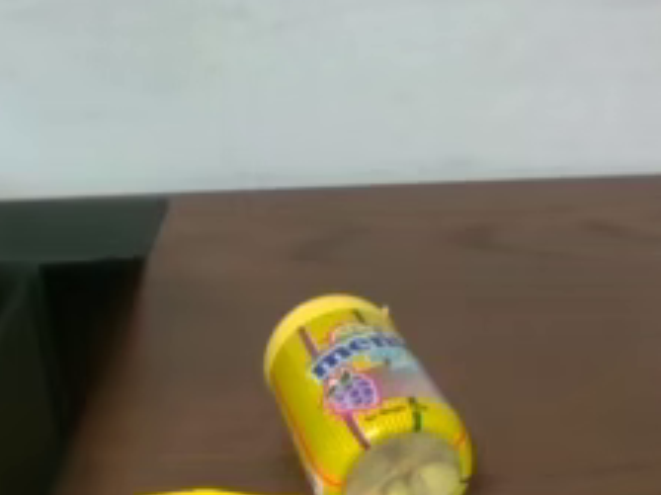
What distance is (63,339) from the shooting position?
1.517ft

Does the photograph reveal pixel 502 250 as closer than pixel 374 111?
Yes

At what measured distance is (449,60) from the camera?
1.930ft

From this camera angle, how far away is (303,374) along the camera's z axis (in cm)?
34.5

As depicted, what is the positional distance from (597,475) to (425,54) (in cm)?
30.1

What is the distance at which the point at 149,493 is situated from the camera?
362 mm

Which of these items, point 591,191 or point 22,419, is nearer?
point 22,419

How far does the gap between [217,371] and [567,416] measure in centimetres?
15.3

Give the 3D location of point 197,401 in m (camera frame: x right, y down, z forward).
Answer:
(-0.059, 0.068, 0.415)

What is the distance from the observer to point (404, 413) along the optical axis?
12.37 inches

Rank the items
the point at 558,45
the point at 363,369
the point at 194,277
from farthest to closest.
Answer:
the point at 558,45, the point at 194,277, the point at 363,369

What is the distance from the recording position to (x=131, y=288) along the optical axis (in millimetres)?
504

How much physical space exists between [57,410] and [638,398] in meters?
0.241

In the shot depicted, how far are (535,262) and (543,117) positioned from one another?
0.406ft

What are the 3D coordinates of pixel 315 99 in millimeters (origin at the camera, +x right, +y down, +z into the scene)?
(-10, -90, 597)

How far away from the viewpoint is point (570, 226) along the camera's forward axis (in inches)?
22.09

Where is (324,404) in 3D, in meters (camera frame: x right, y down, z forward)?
(-0.002, 0.054, 0.328)

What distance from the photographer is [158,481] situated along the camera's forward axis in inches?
14.44

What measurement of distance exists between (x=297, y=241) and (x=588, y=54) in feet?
0.678

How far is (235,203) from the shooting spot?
59.9cm

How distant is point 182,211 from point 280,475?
10.21 inches

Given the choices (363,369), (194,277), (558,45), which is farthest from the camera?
(558,45)

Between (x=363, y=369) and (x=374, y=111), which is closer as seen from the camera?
(x=363, y=369)
